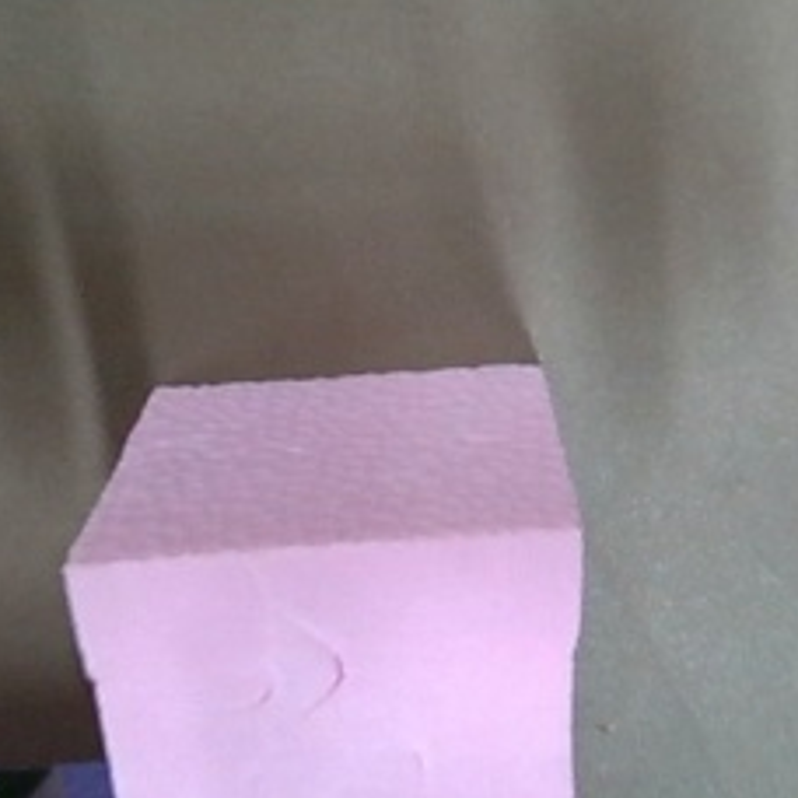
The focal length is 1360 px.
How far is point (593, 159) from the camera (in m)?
0.202
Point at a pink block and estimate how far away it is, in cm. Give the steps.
Position in the image: (323, 572)
Edges: (98, 702), (569, 665)
Size in pixels = √((569 - 98)² + (702 - 665)²) = 472 px
Actual size ≈ 5.4 cm
Depth = focal length · actual size / size in pixels = 1360 · 5.4 / 472 = 15.6 cm
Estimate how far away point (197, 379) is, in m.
0.206
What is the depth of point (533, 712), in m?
0.160
